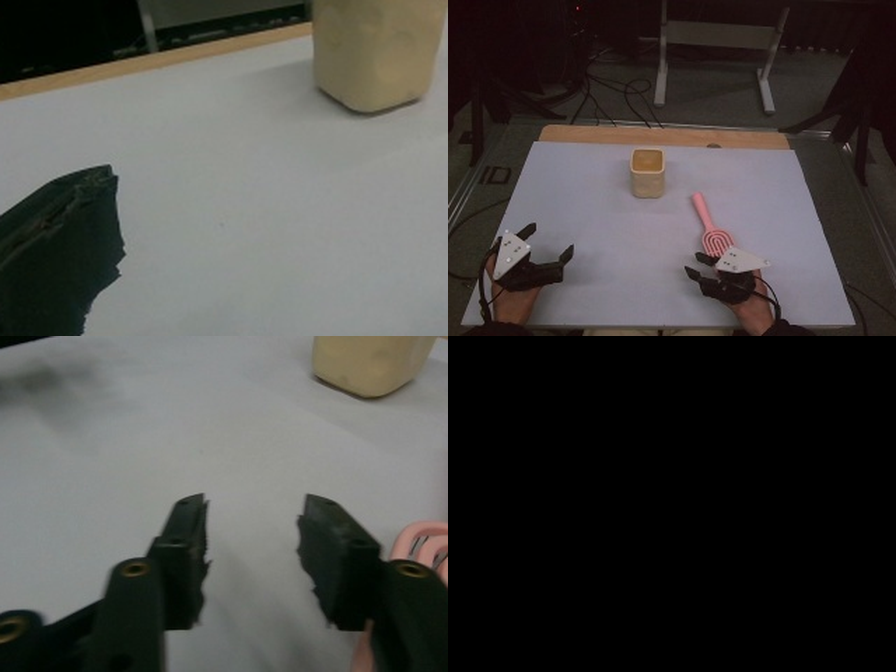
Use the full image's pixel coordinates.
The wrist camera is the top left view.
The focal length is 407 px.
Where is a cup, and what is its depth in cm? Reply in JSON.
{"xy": [381, 26], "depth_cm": 28.1}
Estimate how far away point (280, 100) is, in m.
0.357
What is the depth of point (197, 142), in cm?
30.8
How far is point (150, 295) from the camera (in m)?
0.200
